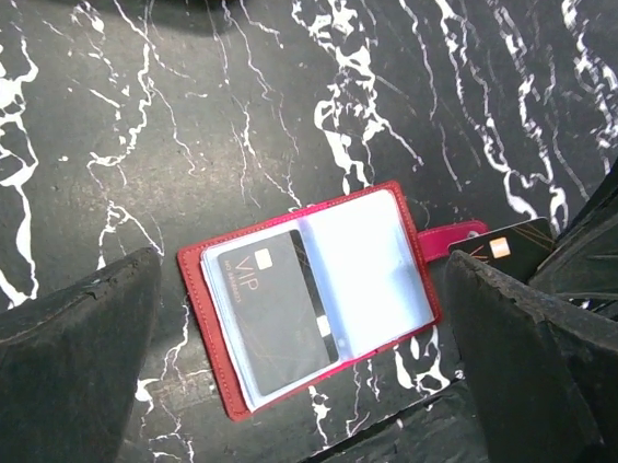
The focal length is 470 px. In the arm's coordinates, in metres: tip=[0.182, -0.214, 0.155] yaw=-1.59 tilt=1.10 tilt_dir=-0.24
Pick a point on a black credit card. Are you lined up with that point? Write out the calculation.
Black credit card: at (280, 314)
Going straight down, the gripper lands at: (210, 274)
Offset right in the image ≈ 0.042 m
Offset up in the image ≈ -0.022 m
Image right, in the arm's axes = (cos(yaw), sin(yaw)) = (cos(-1.59), sin(-1.59)) = (-0.019, -1.000)
Image up, in the arm's axes = (-sin(yaw), cos(yaw)) = (1.000, -0.019)
Move = offset right × image right + offset up × image up = 0.042 × (-0.019, -1.000) + (-0.022) × (1.000, -0.019) = (-0.023, -0.042) m
New position = tip + move = (0.182, -0.214) + (-0.023, -0.042) = (0.159, -0.256) m
Distance to move = √((-0.023)² + (-0.042)²) = 0.048 m
Lined up (within 0.02 m)? 0.048 ≥ 0.02, so no
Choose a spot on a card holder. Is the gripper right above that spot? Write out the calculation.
Card holder: at (309, 285)
Going straight down, the gripper lands at: (210, 274)
Offset right in the image ≈ 0.060 m
Offset up in the image ≈ -0.005 m
Image right, in the arm's axes = (cos(yaw), sin(yaw)) = (cos(-1.59), sin(-1.59)) = (-0.019, -1.000)
Image up, in the arm's axes = (-sin(yaw), cos(yaw)) = (1.000, -0.019)
Move = offset right × image right + offset up × image up = 0.060 × (-0.019, -1.000) + (-0.005) × (1.000, -0.019) = (-0.006, -0.060) m
New position = tip + move = (0.182, -0.214) + (-0.006, -0.060) = (0.176, -0.274) m
Distance to move = √((-0.006)² + (-0.060)²) = 0.060 m
Lined up (within 0.02 m)? 0.060 ≥ 0.02, so no
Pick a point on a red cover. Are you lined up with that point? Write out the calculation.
Red cover: at (189, 254)
Going straight down, the gripper lands at: (210, 274)
Offset right in the image ≈ -0.011 m
Offset up in the image ≈ 0.012 m
Image right, in the arm's axes = (cos(yaw), sin(yaw)) = (cos(-1.59), sin(-1.59)) = (-0.019, -1.000)
Image up, in the arm's axes = (-sin(yaw), cos(yaw)) = (1.000, -0.019)
Move = offset right × image right + offset up × image up = -0.011 × (-0.019, -1.000) + 0.012 × (1.000, -0.019) = (0.012, 0.011) m
New position = tip + move = (0.182, -0.214) + (0.012, 0.011) = (0.194, -0.203) m
Distance to move = √(0.012² + 0.011²) = 0.016 m
Lined up (within 0.02 m)? 0.016 < 0.02, so yes
